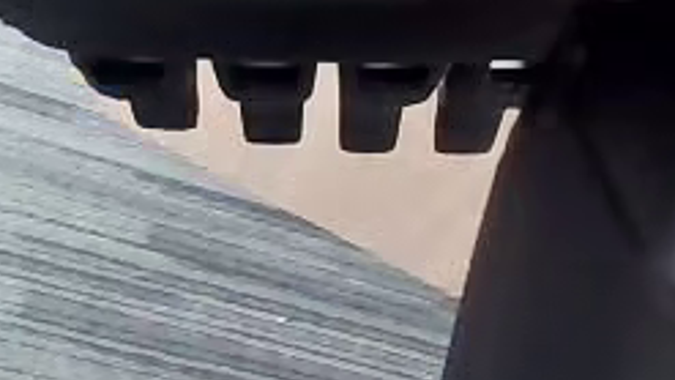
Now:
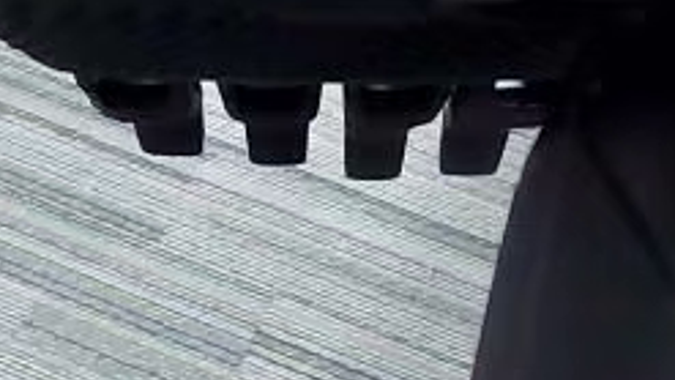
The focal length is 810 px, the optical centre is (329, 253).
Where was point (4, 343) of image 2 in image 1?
out of view
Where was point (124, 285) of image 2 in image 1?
out of view
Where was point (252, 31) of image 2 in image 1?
on the gripper
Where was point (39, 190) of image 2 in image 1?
out of view
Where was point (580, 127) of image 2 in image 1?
on the gripper
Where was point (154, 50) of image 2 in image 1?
on the gripper
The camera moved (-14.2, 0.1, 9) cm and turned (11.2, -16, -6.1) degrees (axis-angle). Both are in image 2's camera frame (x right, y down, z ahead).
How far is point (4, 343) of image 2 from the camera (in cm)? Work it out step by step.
Match in image 1: out of view, so can't triangulate
Depth by eye: about 53.6 cm
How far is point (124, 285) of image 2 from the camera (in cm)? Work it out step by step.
Match in image 1: out of view, so can't triangulate
Depth by eye: about 56.0 cm
